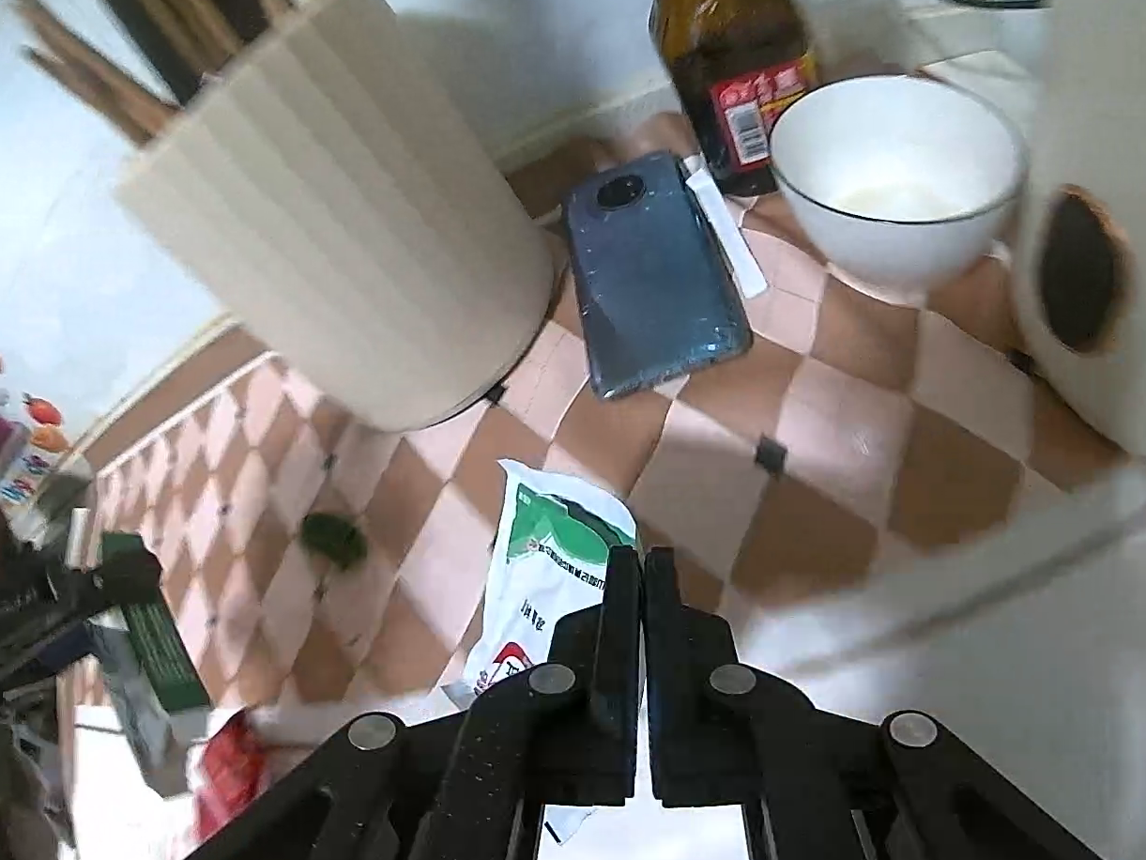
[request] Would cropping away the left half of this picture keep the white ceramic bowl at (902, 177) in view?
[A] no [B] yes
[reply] B
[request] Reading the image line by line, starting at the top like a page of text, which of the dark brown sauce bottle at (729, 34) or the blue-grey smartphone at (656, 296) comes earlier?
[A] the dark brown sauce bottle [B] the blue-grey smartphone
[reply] A
